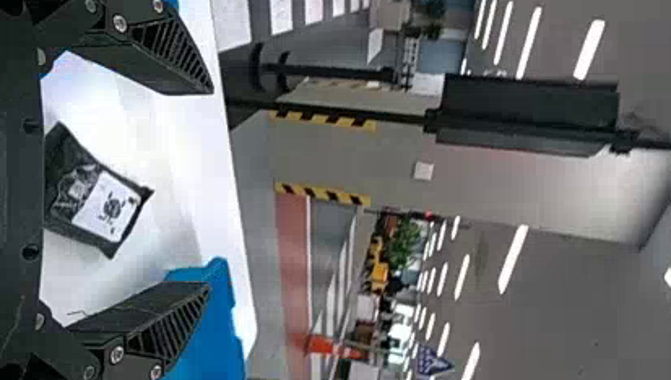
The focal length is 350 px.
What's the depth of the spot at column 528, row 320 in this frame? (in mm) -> Depth: 4016 mm.
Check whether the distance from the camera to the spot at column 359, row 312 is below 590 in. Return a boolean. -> true
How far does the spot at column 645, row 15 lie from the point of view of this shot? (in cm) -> About 276.2 cm.
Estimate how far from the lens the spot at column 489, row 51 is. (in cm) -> The depth is 828.7 cm.
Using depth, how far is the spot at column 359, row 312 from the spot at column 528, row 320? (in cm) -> Best guess: 508.5 cm.
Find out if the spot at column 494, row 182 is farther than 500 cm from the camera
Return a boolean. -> false
